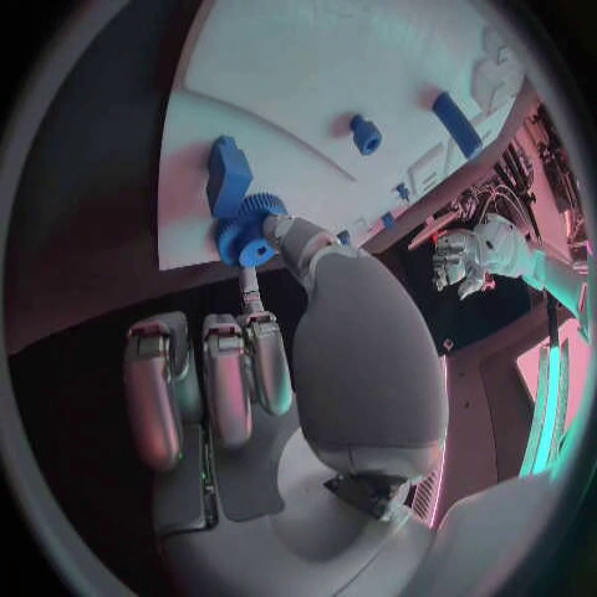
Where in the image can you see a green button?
I can't see the green button here.

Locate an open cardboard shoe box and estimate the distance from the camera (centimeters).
I'd need a view that shows the open cardboard shoe box, and this one doesn't.

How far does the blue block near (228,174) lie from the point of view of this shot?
5.1 centimetres

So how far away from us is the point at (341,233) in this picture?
23.2 centimetres

